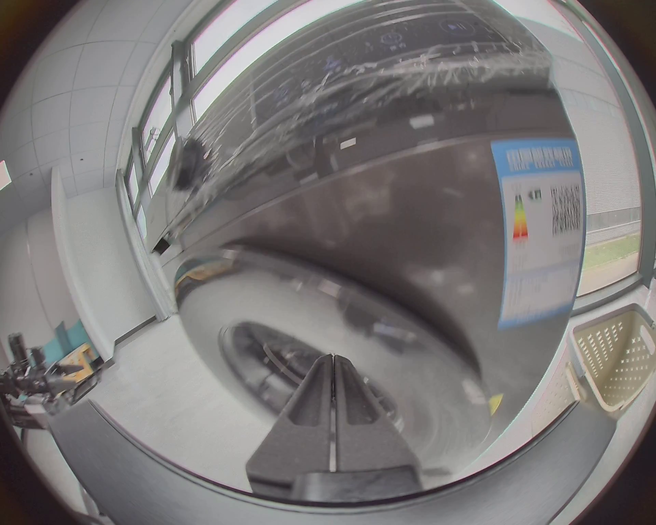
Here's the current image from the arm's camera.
Could you check if pixel (367, 187) is closer to the camera than 20 cm?
Yes.

Along the viewing direction, how far away is pixel (453, 282)? A rough figure will do.
9 cm.

Of pixel (488, 223) and pixel (366, 270), which lies nearer to the camera?
Pixel (488, 223).

Which is the more faraway one, pixel (392, 113) or pixel (327, 207)?
Pixel (327, 207).

Checking: how far is pixel (332, 255) from my camera right now? A rough figure will do.
11 cm.

How far is pixel (366, 270) away from pixel (332, 255)? A rough figure will do.
2 cm.

What distance separates pixel (367, 187) from pixel (392, 113)? A rough figure will do.
4 cm.

What's the length of the vector from pixel (327, 207) to pixel (453, 282)? A rough figure will do.
9 cm.

